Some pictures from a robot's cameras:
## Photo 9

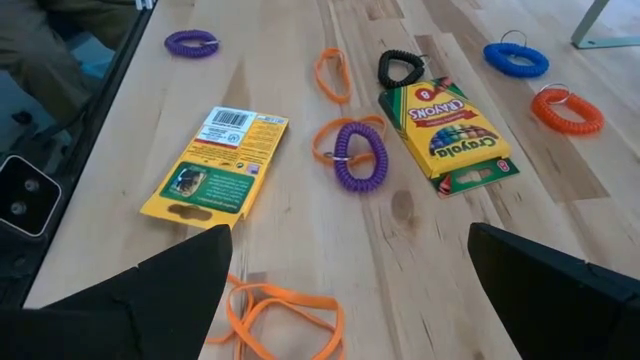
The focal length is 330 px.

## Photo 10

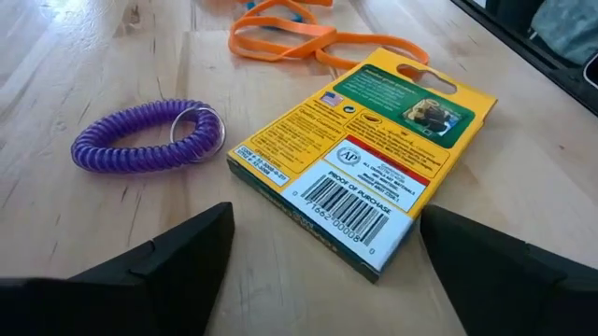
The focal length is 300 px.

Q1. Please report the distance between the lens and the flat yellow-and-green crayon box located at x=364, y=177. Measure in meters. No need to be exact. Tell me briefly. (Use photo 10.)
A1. 0.12 m or so.

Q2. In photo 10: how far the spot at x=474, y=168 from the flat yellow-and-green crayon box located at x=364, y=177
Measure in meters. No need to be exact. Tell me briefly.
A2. About 0.06 m.

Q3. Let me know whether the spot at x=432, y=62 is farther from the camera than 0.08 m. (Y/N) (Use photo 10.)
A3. Y

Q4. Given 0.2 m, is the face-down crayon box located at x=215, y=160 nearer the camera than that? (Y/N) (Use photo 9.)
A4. N

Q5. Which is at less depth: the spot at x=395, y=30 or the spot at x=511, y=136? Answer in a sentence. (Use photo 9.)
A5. It looks like the spot at x=511, y=136 is nearer.

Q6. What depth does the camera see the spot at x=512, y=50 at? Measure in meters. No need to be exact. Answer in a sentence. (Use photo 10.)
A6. That's 0.21 m.

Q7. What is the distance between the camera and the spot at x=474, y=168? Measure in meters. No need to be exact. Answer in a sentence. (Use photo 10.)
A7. Its depth is about 0.14 m.

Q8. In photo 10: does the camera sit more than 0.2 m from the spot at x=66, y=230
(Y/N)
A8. N

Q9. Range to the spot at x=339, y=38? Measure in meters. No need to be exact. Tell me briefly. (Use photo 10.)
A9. Estimated at 0.20 m.

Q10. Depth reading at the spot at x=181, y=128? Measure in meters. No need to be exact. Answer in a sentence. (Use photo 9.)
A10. It's about 0.29 m away.

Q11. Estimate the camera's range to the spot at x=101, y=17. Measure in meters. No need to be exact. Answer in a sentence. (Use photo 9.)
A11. I'd estimate 1.04 m.

